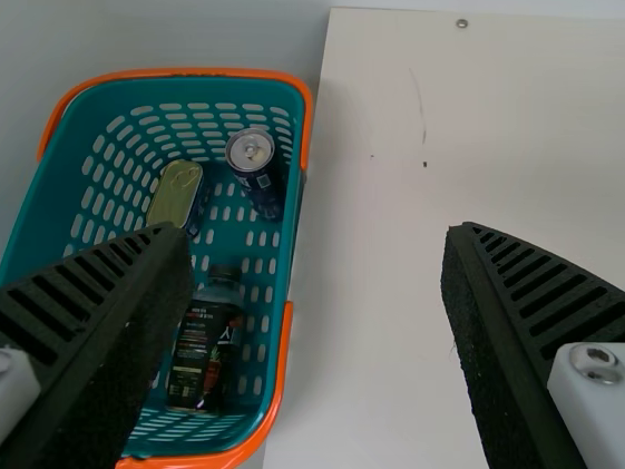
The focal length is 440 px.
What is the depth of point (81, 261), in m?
0.096
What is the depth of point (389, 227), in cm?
44.4
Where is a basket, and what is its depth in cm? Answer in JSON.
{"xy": [129, 123], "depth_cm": 52.3}
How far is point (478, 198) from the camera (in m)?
0.452
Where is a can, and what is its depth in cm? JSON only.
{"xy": [251, 159], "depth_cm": 47.0}
